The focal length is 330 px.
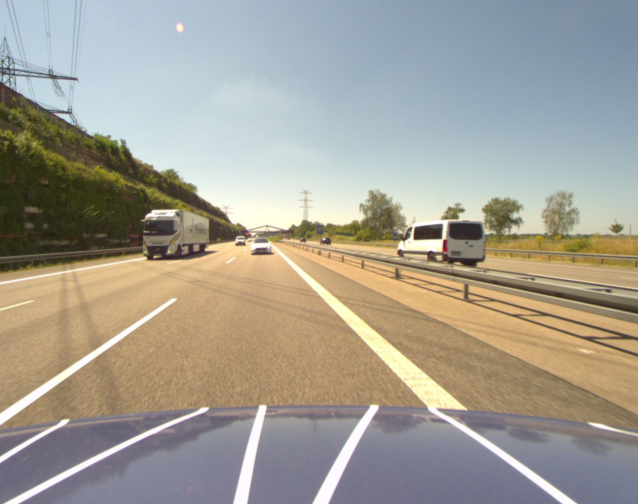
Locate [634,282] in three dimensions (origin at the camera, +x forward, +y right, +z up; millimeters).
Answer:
(15297, 11977, -1147)

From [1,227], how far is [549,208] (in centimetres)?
9011

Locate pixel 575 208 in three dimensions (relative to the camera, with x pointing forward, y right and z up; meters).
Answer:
(74.90, 49.21, 8.77)

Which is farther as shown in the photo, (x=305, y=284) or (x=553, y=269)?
(x=553, y=269)

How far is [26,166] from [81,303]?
2100 centimetres

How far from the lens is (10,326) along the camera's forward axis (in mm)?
5591

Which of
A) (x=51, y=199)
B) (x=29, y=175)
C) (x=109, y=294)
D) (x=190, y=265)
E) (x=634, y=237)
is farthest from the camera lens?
(x=634, y=237)

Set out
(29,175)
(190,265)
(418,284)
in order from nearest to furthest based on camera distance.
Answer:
(418,284) < (190,265) < (29,175)

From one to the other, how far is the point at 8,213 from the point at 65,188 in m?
7.75

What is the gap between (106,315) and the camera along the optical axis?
21.9ft

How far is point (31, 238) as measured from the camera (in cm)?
2000

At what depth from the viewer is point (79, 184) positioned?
27069mm

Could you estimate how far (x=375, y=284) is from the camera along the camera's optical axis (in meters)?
11.2

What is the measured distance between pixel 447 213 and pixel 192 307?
8600cm

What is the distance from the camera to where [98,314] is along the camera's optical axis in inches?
262

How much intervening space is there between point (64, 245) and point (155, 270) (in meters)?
14.7

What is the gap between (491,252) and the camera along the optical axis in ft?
44.9

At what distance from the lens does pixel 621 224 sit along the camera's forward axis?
75607 millimetres

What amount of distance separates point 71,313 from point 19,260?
13.7m

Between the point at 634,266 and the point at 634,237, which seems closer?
the point at 634,266

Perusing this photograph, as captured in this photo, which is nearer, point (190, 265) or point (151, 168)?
point (190, 265)

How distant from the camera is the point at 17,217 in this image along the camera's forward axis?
1887 cm

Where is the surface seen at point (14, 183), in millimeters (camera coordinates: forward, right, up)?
(19251, -21061, 4709)
